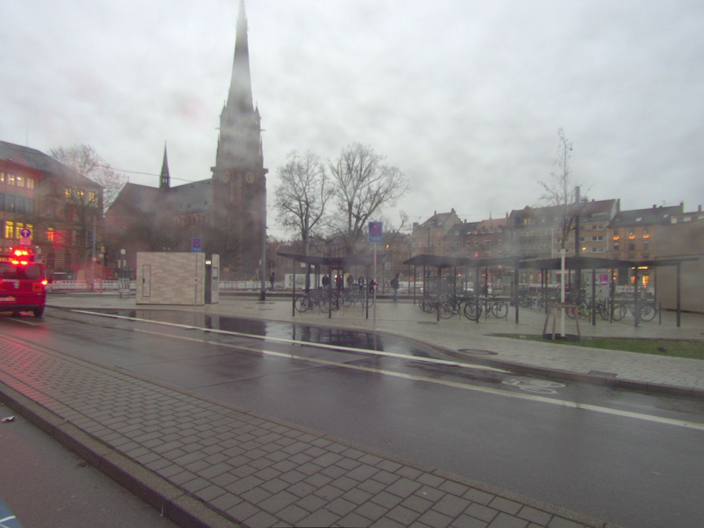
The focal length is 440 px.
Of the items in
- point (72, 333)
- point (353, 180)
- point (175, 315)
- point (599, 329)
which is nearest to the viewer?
point (72, 333)

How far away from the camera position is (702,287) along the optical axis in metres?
23.0

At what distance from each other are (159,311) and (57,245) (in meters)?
57.2

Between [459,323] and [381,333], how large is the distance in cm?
581

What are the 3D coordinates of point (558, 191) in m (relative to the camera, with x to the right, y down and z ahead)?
(5.67, -1.97, 12.63)

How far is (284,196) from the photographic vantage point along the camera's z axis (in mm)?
62802

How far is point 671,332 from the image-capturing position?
15.8 meters

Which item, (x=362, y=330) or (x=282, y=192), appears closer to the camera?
(x=362, y=330)

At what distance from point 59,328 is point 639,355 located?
1458 cm

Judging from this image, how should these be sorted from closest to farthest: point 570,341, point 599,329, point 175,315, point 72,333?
point 72,333, point 570,341, point 599,329, point 175,315

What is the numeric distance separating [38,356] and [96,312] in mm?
14039

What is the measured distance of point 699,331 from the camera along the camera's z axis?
16.0 m

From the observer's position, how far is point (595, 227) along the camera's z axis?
1250cm

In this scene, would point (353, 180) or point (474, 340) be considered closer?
point (474, 340)

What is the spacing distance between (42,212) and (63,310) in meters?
52.2

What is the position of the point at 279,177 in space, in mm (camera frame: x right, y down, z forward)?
(-10884, -12450, 64689)

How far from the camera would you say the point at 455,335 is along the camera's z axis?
12.7 m

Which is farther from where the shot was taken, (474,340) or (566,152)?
(566,152)

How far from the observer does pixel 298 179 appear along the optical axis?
225 feet

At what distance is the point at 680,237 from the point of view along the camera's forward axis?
80.3ft

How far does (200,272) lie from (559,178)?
17104 millimetres

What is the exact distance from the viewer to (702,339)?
14.4 meters

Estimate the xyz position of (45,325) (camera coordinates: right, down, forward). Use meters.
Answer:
(-9.54, 1.87, 12.96)
